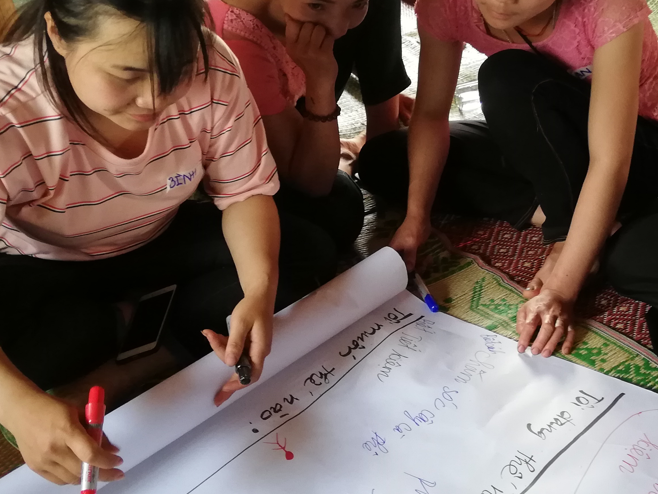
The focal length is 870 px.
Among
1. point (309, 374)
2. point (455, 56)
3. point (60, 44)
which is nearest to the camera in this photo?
point (60, 44)

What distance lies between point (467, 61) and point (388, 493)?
139 centimetres

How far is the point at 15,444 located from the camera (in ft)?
3.87

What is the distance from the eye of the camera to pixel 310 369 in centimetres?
111

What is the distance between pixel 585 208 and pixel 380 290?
1.03ft

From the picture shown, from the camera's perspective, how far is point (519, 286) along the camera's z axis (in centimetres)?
132

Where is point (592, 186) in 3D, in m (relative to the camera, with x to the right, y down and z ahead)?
(0.37, -0.09, 1.19)

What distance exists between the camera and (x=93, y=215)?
112cm

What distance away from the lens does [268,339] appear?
105cm

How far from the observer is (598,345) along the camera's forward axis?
3.88 feet

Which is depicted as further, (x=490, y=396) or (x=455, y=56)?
(x=455, y=56)

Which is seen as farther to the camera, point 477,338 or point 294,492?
point 477,338

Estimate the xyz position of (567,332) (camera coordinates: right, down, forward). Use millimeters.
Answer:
(330, 119, 1171)

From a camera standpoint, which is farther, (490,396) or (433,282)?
(433,282)

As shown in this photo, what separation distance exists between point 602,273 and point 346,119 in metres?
0.82

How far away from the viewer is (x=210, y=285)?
48.2 inches

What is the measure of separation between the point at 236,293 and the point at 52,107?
343 mm

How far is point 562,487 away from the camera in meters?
0.91

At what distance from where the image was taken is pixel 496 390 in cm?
106

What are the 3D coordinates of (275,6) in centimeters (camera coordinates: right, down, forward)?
(-8, -36, 131)

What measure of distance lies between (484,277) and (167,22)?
2.26ft

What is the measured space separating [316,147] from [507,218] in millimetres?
370

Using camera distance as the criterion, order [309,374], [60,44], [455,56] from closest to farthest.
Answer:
[60,44] < [309,374] < [455,56]
